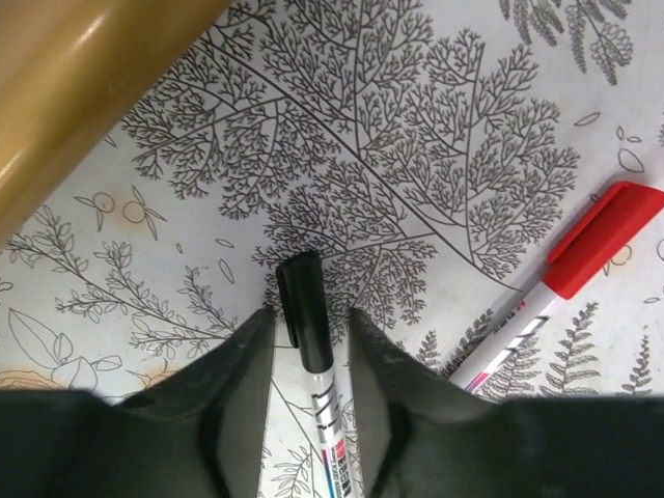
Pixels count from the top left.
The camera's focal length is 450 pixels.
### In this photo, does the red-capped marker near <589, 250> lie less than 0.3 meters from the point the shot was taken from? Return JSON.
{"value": true}

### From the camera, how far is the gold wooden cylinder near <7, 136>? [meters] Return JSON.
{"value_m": 0.091}

